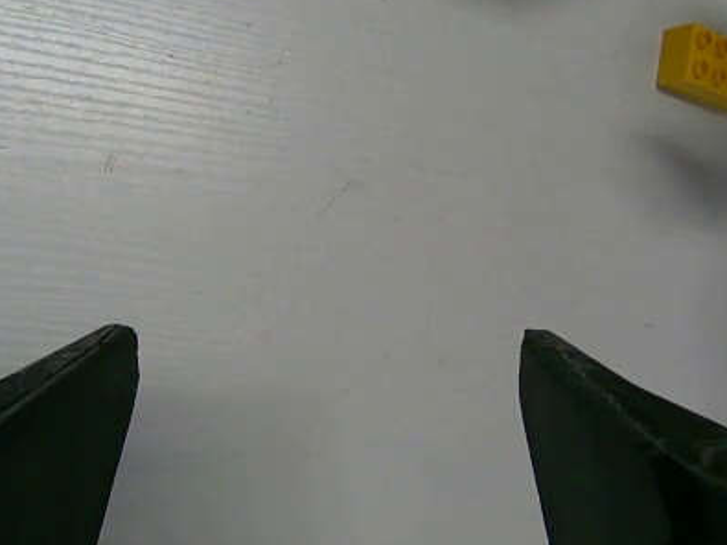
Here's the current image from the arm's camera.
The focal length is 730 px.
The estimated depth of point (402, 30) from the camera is 31.9 centimeters.
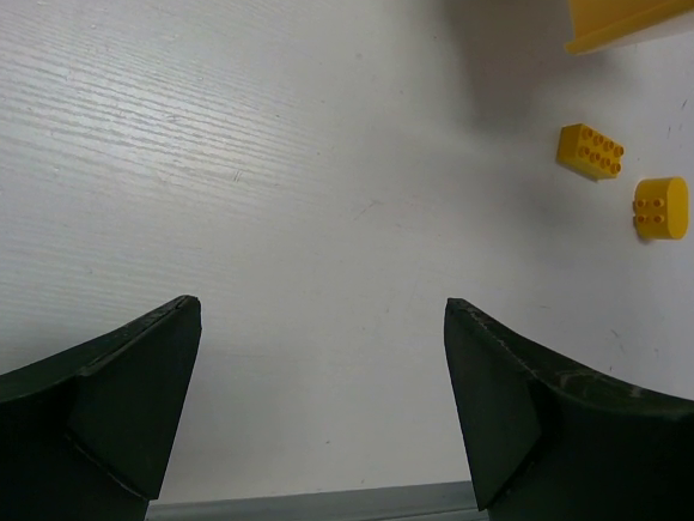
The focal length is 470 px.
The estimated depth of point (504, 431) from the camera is 9.5 centimeters.
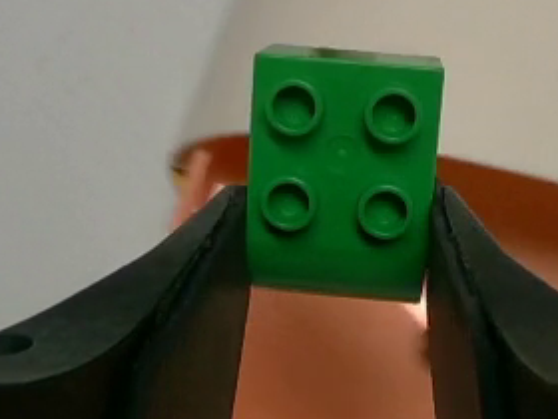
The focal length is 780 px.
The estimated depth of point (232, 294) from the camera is 12.4 centimeters.
